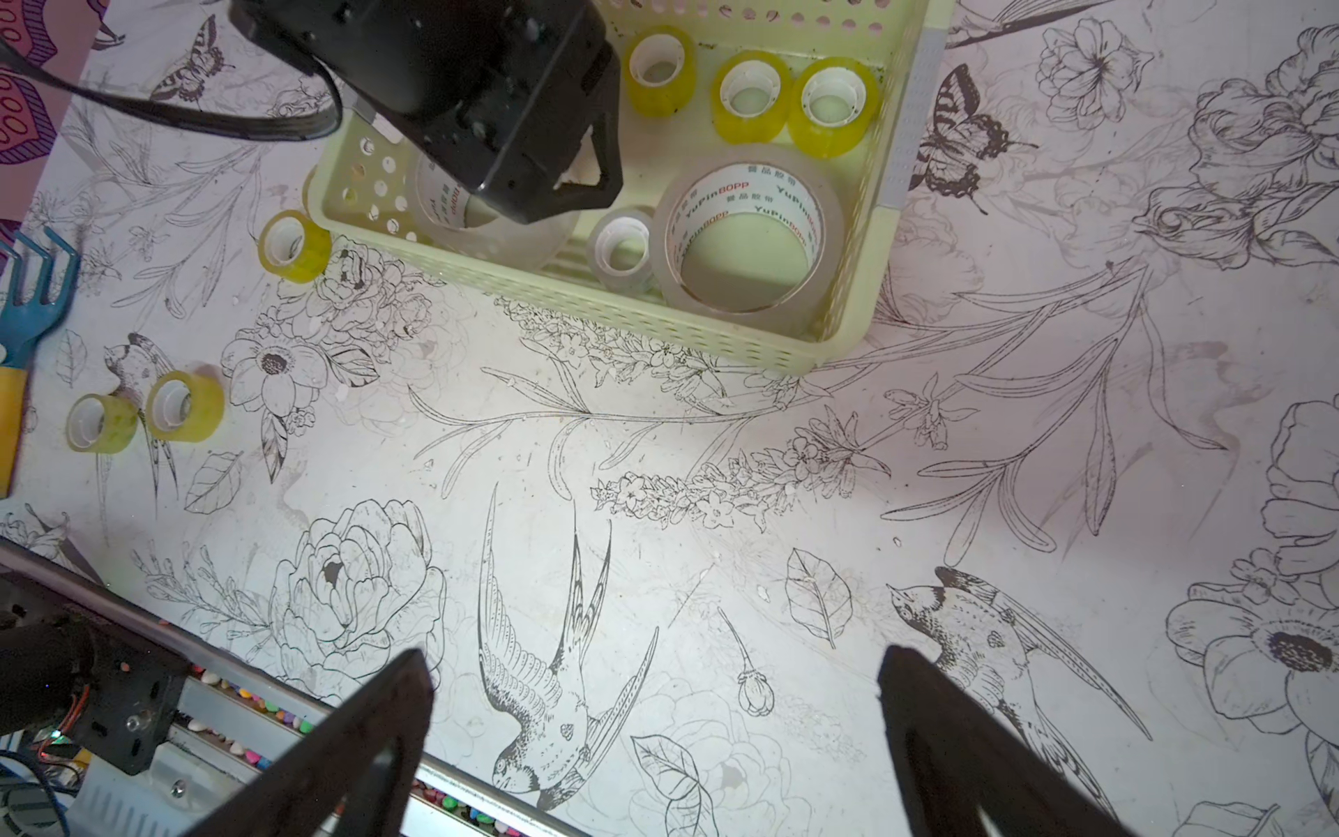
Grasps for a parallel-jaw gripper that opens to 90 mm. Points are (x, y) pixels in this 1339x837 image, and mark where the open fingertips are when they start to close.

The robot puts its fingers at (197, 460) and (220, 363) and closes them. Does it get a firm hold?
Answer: No

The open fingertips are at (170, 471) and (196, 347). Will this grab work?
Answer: Yes

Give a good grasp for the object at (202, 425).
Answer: [[180, 457], [203, 361]]

